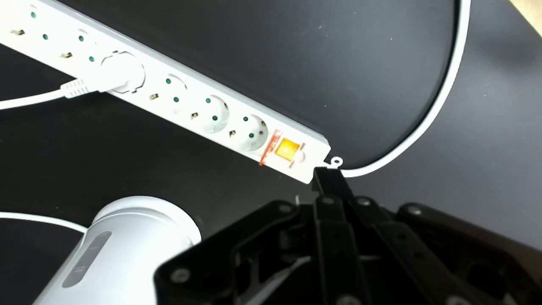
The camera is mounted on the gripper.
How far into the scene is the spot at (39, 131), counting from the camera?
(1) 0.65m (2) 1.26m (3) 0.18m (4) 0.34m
(4)
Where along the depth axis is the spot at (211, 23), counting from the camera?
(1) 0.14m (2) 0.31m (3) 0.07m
(2)
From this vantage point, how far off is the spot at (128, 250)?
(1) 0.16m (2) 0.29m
(2)
